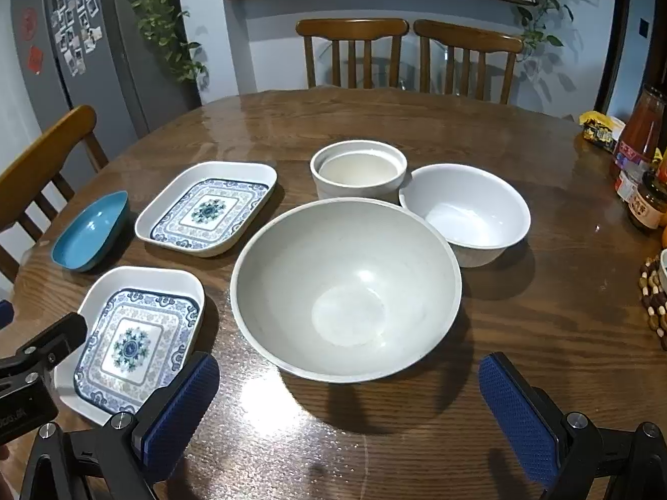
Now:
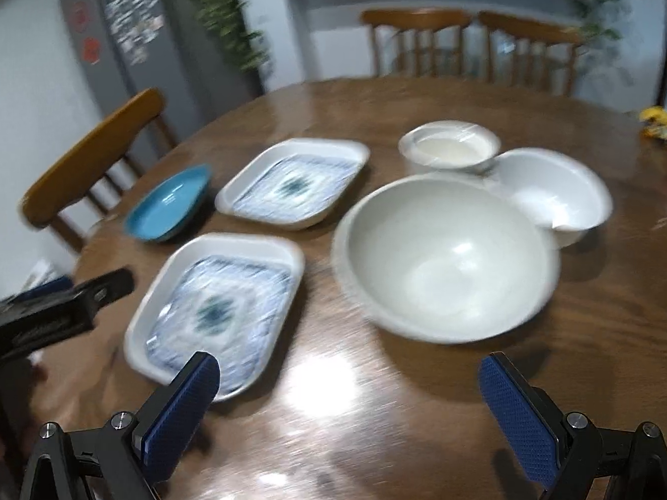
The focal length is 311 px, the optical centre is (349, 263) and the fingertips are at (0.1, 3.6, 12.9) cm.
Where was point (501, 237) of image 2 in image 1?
[412, 259]
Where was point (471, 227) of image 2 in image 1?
[379, 250]
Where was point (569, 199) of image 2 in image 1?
[490, 212]
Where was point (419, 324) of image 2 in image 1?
[320, 358]
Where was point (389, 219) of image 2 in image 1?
[292, 245]
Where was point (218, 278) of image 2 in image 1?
[132, 311]
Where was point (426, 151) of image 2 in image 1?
[336, 171]
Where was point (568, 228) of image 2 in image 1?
[487, 245]
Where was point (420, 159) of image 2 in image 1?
[331, 179]
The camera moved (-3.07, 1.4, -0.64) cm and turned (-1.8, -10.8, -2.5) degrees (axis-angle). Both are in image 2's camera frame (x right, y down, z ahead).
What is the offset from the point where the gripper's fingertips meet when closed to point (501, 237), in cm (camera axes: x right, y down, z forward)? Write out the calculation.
In image 1: (412, 259)
Lens distortion: too large to triangulate
Estimated depth ~ 21.8 cm
Right of the camera ~ 11.7 cm
Down from the camera ~ -2.0 cm
Offset = (right, down, depth) - fingertips = (11.7, -2.0, 21.8) - (0.1, 3.6, 12.9) = (11.6, -5.6, 8.9) cm
If I closed now, would that point be between the fingertips? no
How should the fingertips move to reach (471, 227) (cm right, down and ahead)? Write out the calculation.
In image 1: (379, 250)
Lens distortion: too large to triangulate
Estimated depth ~ 23.9 cm
Right of the camera ~ 9.9 cm
Down from the camera ~ -3.0 cm
Offset = (right, down, depth) - fingertips = (9.9, -3.0, 23.9) - (0.1, 3.6, 12.9) = (9.8, -6.6, 11.0) cm
If I closed now, would that point be between the fingertips? no
